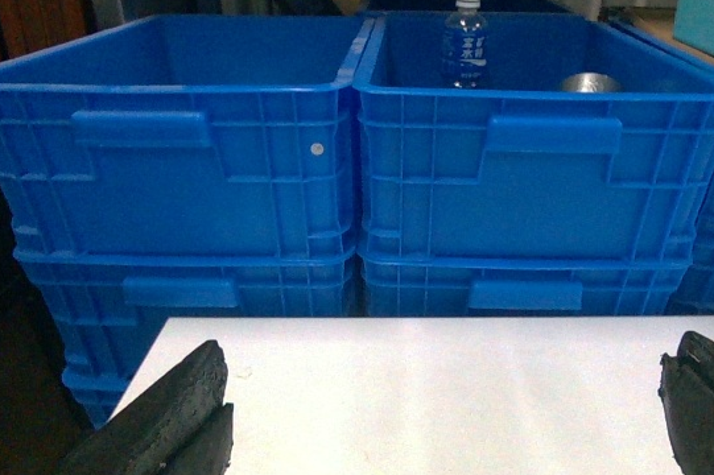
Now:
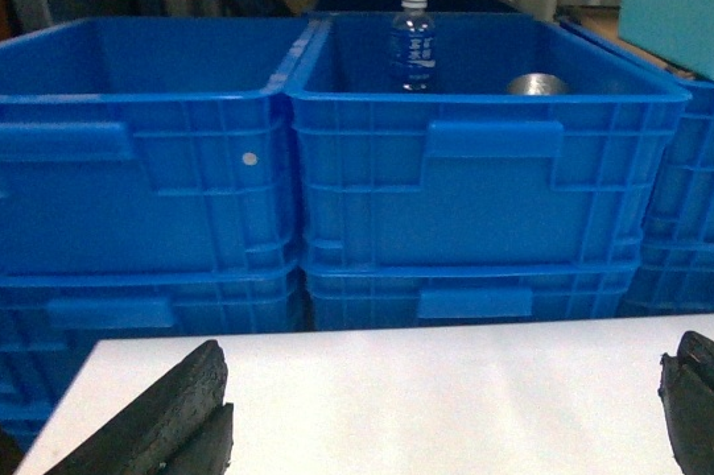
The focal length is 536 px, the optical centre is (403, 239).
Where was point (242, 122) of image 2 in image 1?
[312, 113]
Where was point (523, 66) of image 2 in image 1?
[573, 65]
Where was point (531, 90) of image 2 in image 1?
[584, 89]
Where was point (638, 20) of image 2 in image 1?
[694, 20]
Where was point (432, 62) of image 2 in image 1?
[483, 61]
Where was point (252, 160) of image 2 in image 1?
[319, 150]
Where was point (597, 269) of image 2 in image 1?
[648, 266]
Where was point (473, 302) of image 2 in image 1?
[524, 294]
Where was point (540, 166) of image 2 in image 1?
[596, 163]
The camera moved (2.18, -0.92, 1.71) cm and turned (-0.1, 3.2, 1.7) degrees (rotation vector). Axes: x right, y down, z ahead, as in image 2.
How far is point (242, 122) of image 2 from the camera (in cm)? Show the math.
In image 1: (312, 113)
Lens distortion: small
Corrected for the turn = (312, 113) rotated by (0.1, -3.2, -1.7) degrees = (277, 114)
Parallax in x = 277 - 242 = 35 px
Pixels from centre = 277 - 403 = -126 px
Depth = (focal length · move right - pixels from centre · move ahead) / parallax = (536 · 2.18 - (-126) · 1.71) / 35 = (1168.48 - (-215.46)) / 35 = 1383.94 / 35 = 39.5 cm
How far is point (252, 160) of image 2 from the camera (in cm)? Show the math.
In image 1: (319, 150)
Lens distortion: small
Corrected for the turn = (319, 150) rotated by (0.1, -3.2, -1.7) degrees = (285, 151)
Parallax in x = 285 - 252 = 33 px
Pixels from centre = 285 - 403 = -118 px
Depth = (focal length · move right - pixels from centre · move ahead) / parallax = (536 · 2.18 - (-118) · 1.71) / 33 = (1168.48 - (-201.78)) / 33 = 1370.26 / 33 = 41.5 cm
